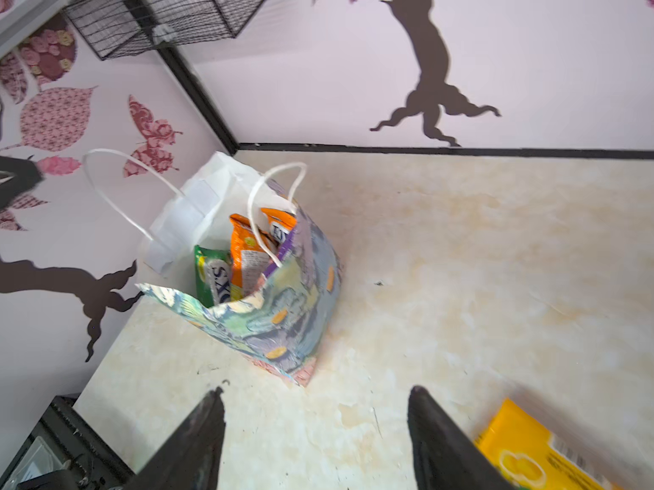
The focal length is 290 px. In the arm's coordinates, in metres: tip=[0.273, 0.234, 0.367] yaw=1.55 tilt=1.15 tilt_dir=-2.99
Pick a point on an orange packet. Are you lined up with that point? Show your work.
Orange packet: at (250, 260)
Going straight down, the gripper lands at: (410, 454)
Offset right in the picture ≈ -0.143 m
Offset up in the picture ≈ 0.189 m
Picture right, in the arm's axes = (cos(yaw), sin(yaw)) = (cos(1.55), sin(1.55)) = (0.021, 1.000)
Picture up, in the arm's axes = (-sin(yaw), cos(yaw)) = (-1.000, 0.021)
Move = offset right × picture right + offset up × picture up = -0.143 × (0.021, 1.000) + 0.189 × (-1.000, 0.021) = (-0.192, -0.139) m
Goal = tip + move = (0.273, 0.234) + (-0.192, -0.139) = (0.081, 0.095) m
Length of the move = √((-0.192)² + (-0.139)²) = 0.237 m
Lined up (within 0.02 m)? 0.237 ≥ 0.02, so no
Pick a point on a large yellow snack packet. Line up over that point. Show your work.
Large yellow snack packet: at (535, 461)
Going straight down, the gripper lands at: (410, 454)
Offset right in the picture ≈ 0.120 m
Offset up in the picture ≈ -0.010 m
Picture right, in the arm's axes = (cos(yaw), sin(yaw)) = (cos(1.55), sin(1.55)) = (0.021, 1.000)
Picture up, in the arm's axes = (-sin(yaw), cos(yaw)) = (-1.000, 0.021)
Move = offset right × picture right + offset up × picture up = 0.120 × (0.021, 1.000) + (-0.010) × (-1.000, 0.021) = (0.013, 0.120) m
Goal = tip + move = (0.273, 0.234) + (0.013, 0.120) = (0.286, 0.354) m
Length of the move = √(0.013² + 0.120²) = 0.121 m
Already lined up (within 0.02 m)? 0.121 ≥ 0.02, so no
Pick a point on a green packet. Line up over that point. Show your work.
Green packet: at (213, 265)
Going straight down, the gripper lands at: (410, 454)
Offset right in the picture ≈ -0.191 m
Offset up in the picture ≈ 0.186 m
Picture right, in the arm's axes = (cos(yaw), sin(yaw)) = (cos(1.55), sin(1.55)) = (0.021, 1.000)
Picture up, in the arm's axes = (-sin(yaw), cos(yaw)) = (-1.000, 0.021)
Move = offset right × picture right + offset up × picture up = -0.191 × (0.021, 1.000) + 0.186 × (-1.000, 0.021) = (-0.190, -0.187) m
Goal = tip + move = (0.273, 0.234) + (-0.190, -0.187) = (0.083, 0.047) m
Length of the move = √((-0.190)² + (-0.187)²) = 0.267 m
Already lined up (within 0.02 m)? 0.267 ≥ 0.02, so no
